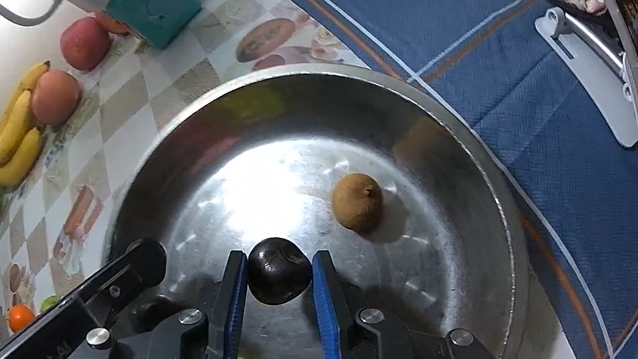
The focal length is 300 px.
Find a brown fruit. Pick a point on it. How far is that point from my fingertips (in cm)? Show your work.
Where the fingertips would meet: at (278, 265), depth ≈ 12.9 cm
Brown fruit: at (358, 207), depth ≈ 13.3 cm
Forward = object depth - fingertip depth = 13.3 - 12.9 = 0.4 cm
Right of the fingertips ≈ 3.6 cm
Down from the fingertips ≈ -2.5 cm
Distance = √(forward² + right² + down²) = √(0.4² + 3.6² + (-2.5)²) = 4.4 cm
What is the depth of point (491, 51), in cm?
14.8
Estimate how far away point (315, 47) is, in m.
0.199
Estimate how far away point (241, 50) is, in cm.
22.7
